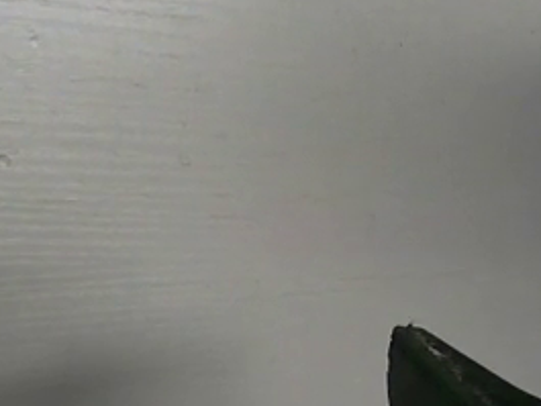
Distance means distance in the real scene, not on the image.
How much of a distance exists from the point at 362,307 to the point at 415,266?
2.4 cm

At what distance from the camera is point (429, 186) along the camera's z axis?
28.2 cm

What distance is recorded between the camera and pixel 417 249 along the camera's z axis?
0.284 metres

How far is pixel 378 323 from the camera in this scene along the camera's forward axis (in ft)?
0.925

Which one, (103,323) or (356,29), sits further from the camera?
(356,29)

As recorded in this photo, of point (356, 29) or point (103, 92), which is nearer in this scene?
point (103, 92)

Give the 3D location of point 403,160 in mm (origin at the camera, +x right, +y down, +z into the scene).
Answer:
(44, -14, 276)

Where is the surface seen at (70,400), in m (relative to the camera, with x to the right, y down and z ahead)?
(-0.062, 0.061, 0.240)

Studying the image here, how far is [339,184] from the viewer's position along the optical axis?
0.876 feet

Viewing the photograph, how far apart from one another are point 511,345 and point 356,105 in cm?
11.4

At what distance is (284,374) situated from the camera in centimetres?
26.9

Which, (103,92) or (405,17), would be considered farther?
(405,17)

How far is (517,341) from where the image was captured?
1.013ft

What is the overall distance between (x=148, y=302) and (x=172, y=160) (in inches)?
1.76

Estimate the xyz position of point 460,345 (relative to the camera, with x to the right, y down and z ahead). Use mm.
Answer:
(69, 53, 298)

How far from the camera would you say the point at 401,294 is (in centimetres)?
28.4

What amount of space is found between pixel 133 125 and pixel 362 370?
0.118 m

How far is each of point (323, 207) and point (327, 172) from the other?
0.011 metres

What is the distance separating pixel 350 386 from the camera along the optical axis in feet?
0.922

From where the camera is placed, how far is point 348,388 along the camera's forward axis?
0.281 meters

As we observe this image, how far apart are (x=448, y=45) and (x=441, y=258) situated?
0.239 ft
